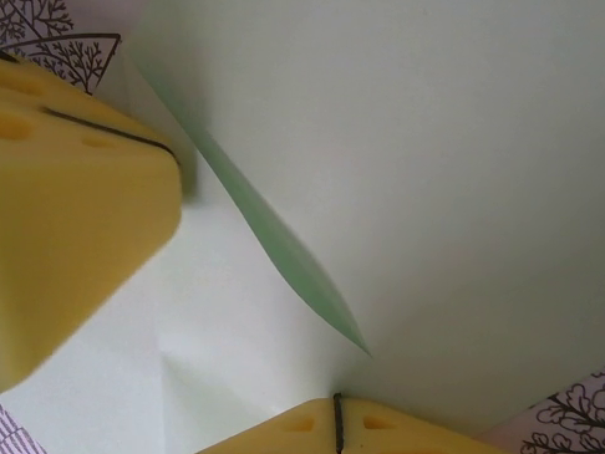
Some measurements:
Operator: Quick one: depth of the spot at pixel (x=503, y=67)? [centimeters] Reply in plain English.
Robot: The estimated depth of the spot at pixel (x=503, y=67) from the camera is 6.3 centimeters.
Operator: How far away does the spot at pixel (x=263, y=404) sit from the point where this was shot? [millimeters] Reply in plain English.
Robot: In this image, the depth of the spot at pixel (x=263, y=404) is roughly 102 millimeters.
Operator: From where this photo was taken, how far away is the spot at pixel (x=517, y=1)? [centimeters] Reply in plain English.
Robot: Relative to the camera, the spot at pixel (x=517, y=1) sits at a depth of 6.1 centimeters.
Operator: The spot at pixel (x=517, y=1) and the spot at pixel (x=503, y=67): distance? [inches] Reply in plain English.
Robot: The real-world distance between the spot at pixel (x=517, y=1) and the spot at pixel (x=503, y=67) is approximately 0.3 inches.
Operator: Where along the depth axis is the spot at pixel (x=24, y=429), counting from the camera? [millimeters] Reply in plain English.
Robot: The depth of the spot at pixel (x=24, y=429) is 160 millimeters.
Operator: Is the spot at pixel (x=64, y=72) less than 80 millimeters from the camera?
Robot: No.
